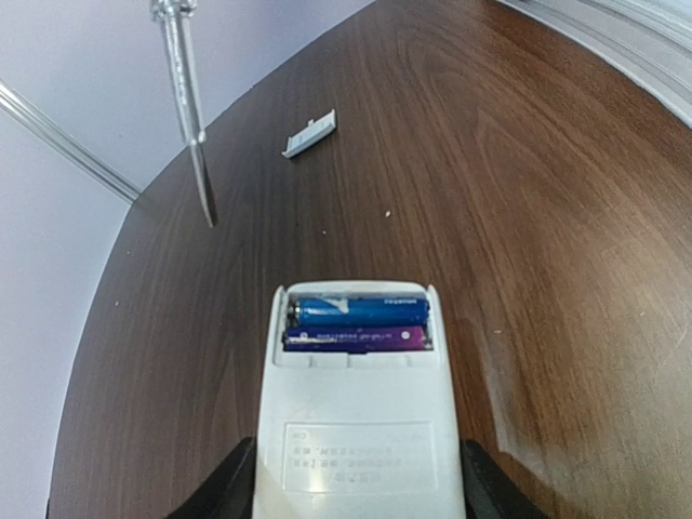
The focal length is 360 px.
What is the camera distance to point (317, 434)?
86mm

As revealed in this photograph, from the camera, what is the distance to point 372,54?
316mm

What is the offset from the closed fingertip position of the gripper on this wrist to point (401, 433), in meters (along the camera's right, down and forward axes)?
(0.011, -0.012, -0.008)

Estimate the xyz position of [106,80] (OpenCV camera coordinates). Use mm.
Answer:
(-459, -351, 501)

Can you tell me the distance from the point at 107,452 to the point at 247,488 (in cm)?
28.1

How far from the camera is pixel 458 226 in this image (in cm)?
15.6

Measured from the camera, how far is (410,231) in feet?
0.56

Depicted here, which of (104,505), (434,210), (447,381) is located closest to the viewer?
(447,381)

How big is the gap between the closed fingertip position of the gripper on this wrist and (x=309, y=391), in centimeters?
2.4

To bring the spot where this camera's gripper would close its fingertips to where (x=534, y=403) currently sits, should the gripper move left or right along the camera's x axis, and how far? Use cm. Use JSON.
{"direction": "right", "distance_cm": 5.7}

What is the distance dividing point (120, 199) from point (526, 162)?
2.601ft

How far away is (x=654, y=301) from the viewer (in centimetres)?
9.2

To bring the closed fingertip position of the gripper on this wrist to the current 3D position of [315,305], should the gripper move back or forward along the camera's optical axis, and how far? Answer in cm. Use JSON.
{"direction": "forward", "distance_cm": 2.2}

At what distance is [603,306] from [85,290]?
707 millimetres

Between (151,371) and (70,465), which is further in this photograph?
(70,465)

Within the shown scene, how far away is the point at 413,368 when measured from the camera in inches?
3.84

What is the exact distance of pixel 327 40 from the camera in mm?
437

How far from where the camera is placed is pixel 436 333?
10.7 cm

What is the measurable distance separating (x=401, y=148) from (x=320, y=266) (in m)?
0.09

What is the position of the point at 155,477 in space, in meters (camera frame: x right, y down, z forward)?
(-0.135, 0.139, 0.193)

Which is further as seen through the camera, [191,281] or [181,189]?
[181,189]

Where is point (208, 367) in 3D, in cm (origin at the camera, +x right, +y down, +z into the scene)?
(-9.4, 6.1, 21.4)

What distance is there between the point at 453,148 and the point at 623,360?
13.5cm

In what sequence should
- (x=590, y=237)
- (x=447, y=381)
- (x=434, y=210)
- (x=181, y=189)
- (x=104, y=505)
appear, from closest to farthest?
(x=447, y=381)
(x=590, y=237)
(x=434, y=210)
(x=104, y=505)
(x=181, y=189)

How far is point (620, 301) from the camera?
0.329ft

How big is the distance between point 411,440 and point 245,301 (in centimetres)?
16.4
